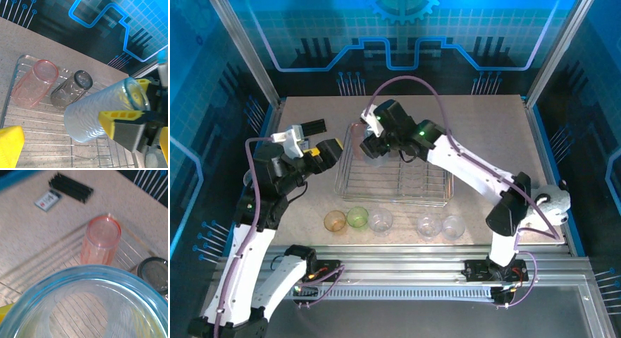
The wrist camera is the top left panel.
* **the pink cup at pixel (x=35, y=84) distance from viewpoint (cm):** 30.8
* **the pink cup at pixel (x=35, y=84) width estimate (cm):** 6.9
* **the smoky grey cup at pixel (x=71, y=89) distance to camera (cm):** 37.5
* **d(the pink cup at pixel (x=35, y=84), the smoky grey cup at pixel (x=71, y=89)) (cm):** 10.1
